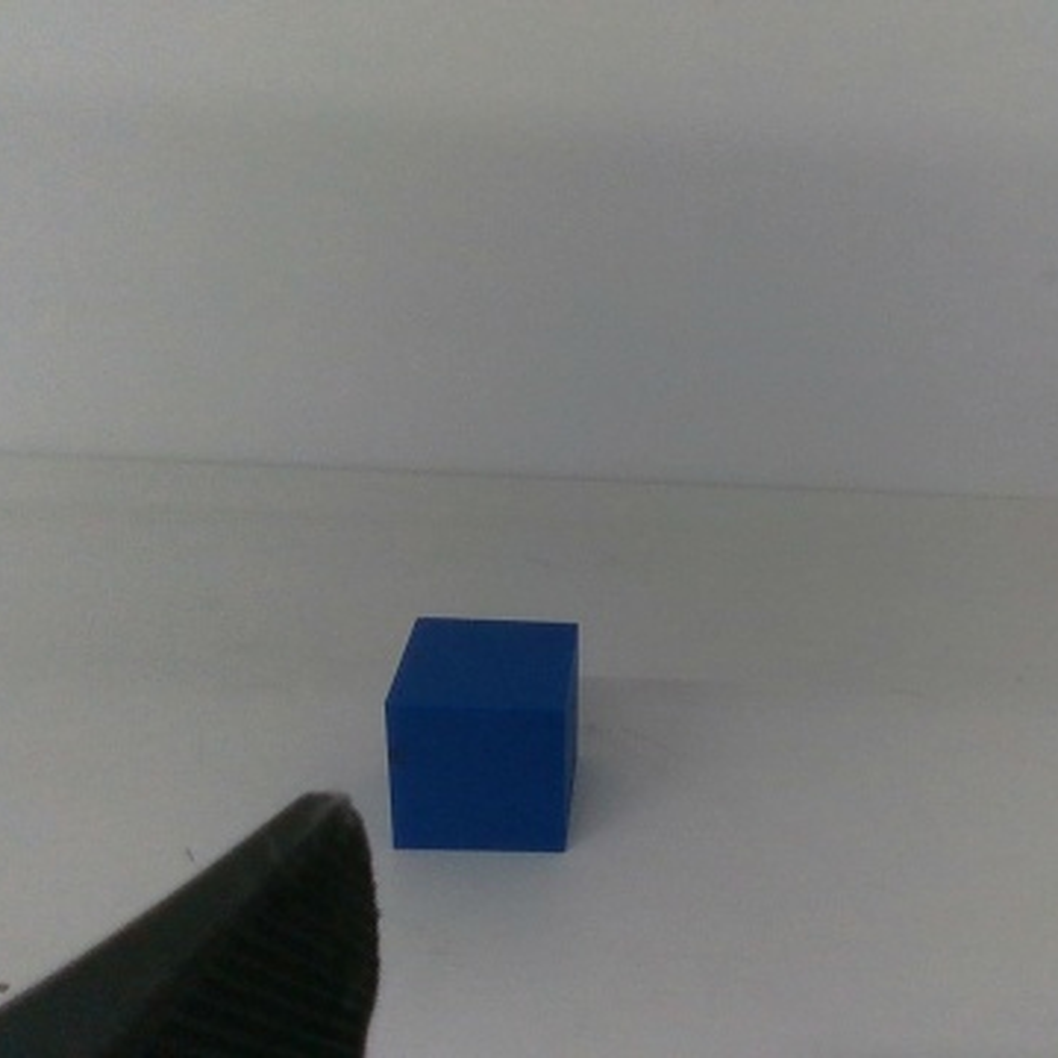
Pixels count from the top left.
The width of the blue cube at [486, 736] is 2.1 inches.
